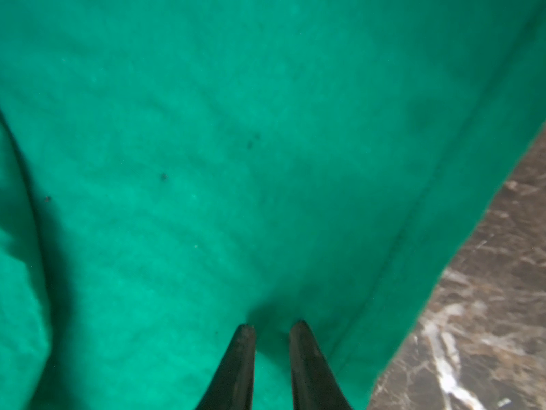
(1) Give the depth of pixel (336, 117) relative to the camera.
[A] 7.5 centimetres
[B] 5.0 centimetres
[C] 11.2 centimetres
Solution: [A]
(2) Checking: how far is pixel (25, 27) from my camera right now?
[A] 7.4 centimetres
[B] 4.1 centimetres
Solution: [A]
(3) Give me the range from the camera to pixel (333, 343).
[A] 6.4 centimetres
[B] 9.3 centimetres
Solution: [B]
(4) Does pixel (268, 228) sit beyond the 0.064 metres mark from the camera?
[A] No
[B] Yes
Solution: [B]
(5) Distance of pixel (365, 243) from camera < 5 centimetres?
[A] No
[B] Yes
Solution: [A]
